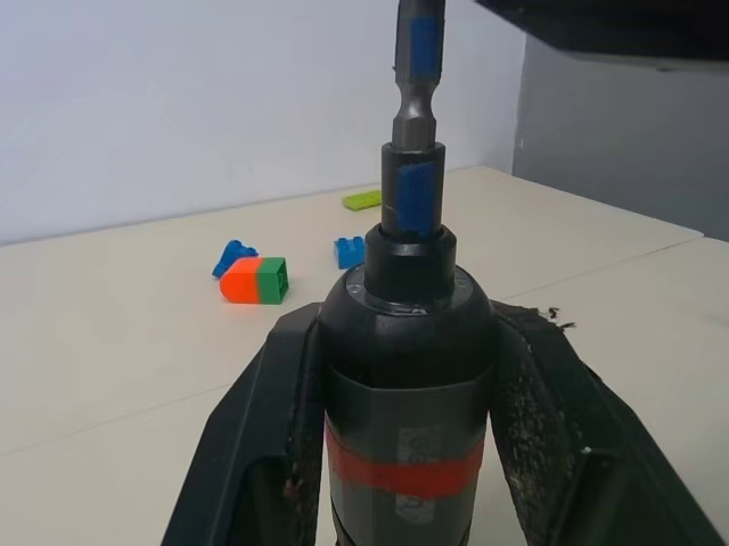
| true width of the orange-and-green block | 5.6 cm. |
| camera depth of the slim black pen-shaped electric screwdriver | 7.3 cm. |
| depth reading for the orange-and-green block | 36.9 cm. |
| the orange-and-green block–the slim black pen-shaped electric screwdriver distance | 31.2 cm. |
